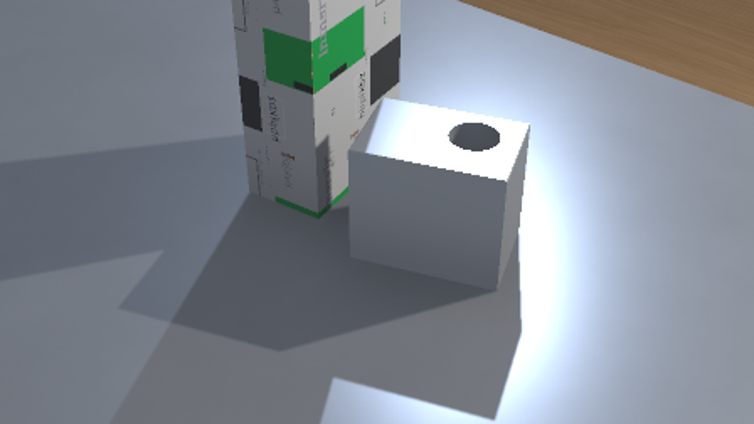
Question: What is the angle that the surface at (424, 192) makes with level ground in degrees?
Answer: about 90°

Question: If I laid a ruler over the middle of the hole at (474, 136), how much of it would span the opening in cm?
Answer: about 2.1 centimeters

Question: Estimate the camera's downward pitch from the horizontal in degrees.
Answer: about 38°

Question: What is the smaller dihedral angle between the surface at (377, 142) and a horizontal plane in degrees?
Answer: about 0°

